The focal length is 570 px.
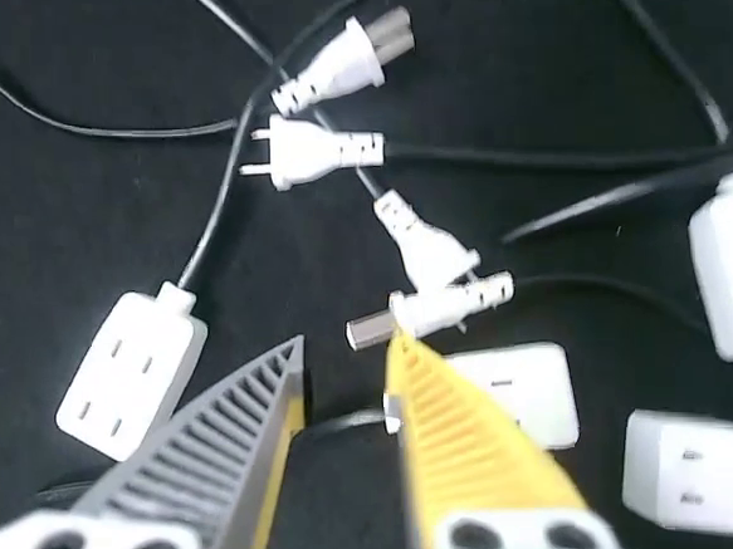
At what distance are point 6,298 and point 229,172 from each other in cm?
9.4

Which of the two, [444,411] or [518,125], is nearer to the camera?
[444,411]

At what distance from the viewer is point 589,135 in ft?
0.645

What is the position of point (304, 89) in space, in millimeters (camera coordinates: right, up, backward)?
(-21, 62, -189)

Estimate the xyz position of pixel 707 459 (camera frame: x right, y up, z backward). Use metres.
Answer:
(0.095, -0.051, -0.165)

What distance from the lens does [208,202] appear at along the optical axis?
20.2 cm

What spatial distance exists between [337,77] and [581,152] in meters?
0.086

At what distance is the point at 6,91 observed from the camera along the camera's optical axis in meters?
0.208

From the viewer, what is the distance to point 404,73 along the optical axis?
7.92 inches

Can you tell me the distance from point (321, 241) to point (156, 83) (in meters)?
0.085

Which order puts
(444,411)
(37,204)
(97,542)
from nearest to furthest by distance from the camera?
(97,542), (444,411), (37,204)

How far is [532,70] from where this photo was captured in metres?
0.199

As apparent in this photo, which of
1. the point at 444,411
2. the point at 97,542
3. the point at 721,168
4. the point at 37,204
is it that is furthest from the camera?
the point at 37,204

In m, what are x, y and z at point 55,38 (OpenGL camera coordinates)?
(-0.117, 0.089, -0.210)

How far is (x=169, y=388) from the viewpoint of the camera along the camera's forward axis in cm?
18.0

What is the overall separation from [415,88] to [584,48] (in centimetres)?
5.9

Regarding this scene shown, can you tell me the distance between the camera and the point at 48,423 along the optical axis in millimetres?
200

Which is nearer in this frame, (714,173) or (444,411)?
(444,411)

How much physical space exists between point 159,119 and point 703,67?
0.190m

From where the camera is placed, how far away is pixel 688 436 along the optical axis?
0.548 feet

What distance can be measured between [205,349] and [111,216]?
0.060 m

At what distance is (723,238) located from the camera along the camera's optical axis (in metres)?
0.181

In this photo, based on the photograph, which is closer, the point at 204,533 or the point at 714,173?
the point at 204,533
